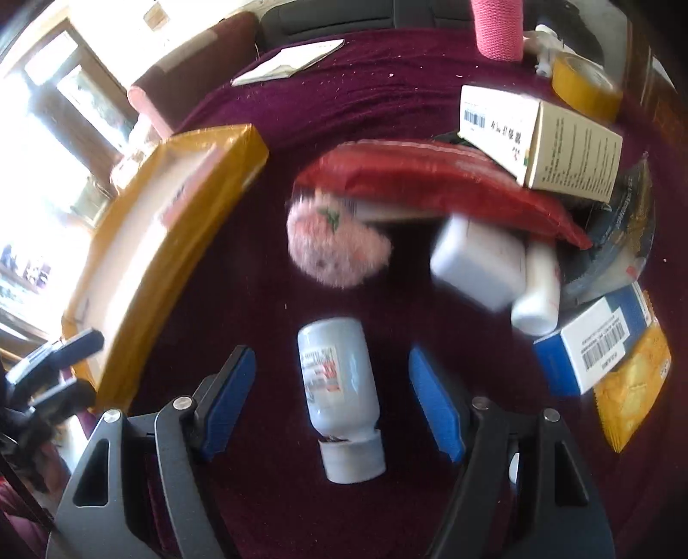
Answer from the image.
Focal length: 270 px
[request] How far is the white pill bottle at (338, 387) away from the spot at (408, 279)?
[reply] Around 7.8cm.
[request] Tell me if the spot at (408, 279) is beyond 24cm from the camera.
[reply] No.
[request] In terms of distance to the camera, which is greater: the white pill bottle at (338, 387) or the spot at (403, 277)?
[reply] The spot at (403, 277).
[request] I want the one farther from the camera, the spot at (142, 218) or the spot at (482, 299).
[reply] The spot at (142, 218).
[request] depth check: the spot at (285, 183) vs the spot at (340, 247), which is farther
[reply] The spot at (285, 183).
